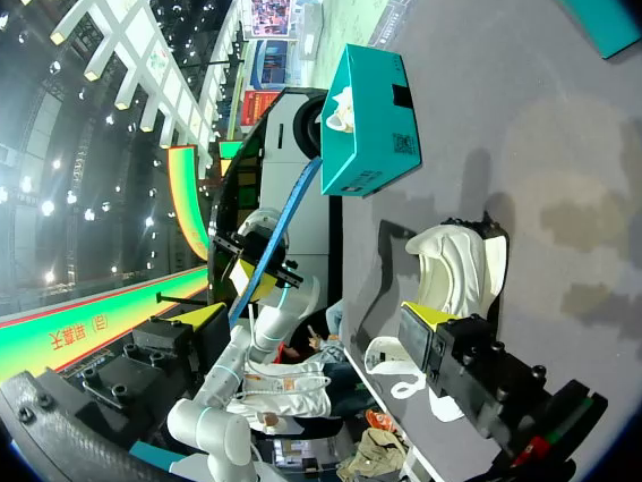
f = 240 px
As seen in the photo, which lies farther from the camera: the point at (249, 171) or the point at (354, 262)? Format: JSON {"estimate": "point at (249, 171)"}
Could you estimate how far the point at (125, 239) is from the camera in feet? Format: JSON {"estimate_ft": 15.6}
Work out how far the point at (182, 96) is from the camera's viewpoint. I need it in feet. Format: JSON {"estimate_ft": 19.1}
Is it the point at (335, 44) or the point at (314, 50) that's closer to the camera? Format: JSON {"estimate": "point at (335, 44)"}
